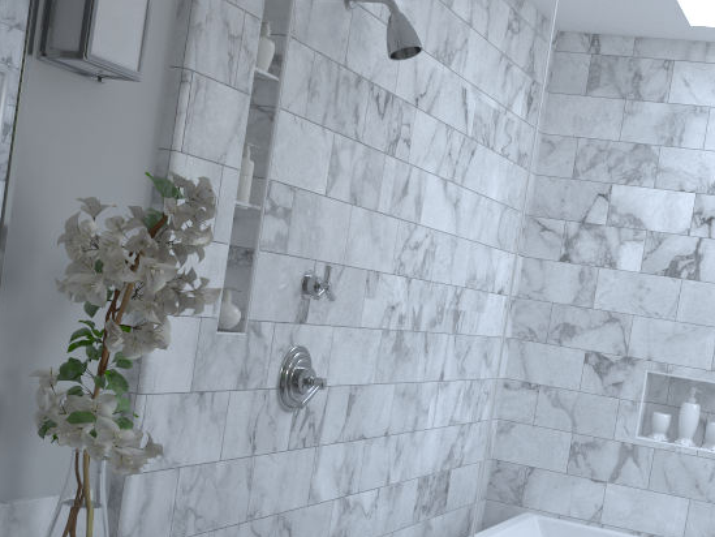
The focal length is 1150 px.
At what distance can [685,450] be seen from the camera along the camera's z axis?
5789 millimetres

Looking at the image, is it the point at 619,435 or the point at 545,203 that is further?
the point at 545,203

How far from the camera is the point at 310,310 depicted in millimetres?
5496

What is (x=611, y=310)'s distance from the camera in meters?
6.33

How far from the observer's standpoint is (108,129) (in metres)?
2.21

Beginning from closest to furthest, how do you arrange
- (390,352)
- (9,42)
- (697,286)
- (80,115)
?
(9,42) < (80,115) < (390,352) < (697,286)

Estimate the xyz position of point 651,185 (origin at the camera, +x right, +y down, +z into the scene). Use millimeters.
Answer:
(1706, -483, 6626)

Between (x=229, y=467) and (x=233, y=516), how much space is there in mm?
218

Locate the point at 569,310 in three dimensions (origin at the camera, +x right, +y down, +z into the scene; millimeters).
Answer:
(1194, 236, 6429)

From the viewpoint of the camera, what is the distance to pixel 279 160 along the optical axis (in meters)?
5.80

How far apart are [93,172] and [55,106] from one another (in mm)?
156

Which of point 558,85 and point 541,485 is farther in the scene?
point 558,85

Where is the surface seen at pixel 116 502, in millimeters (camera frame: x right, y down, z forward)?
(-479, 468, 2332)

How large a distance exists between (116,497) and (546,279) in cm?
455

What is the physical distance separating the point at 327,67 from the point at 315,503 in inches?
90.8

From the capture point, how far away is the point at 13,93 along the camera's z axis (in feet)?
6.37

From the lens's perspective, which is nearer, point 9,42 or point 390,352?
point 9,42

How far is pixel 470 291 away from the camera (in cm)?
623

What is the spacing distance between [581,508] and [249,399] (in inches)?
74.3

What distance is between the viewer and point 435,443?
5764 mm

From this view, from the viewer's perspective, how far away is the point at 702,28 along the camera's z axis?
683 centimetres

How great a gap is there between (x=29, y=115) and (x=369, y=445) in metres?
3.62

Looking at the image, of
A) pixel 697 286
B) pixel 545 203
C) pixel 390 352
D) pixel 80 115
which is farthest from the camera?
pixel 545 203
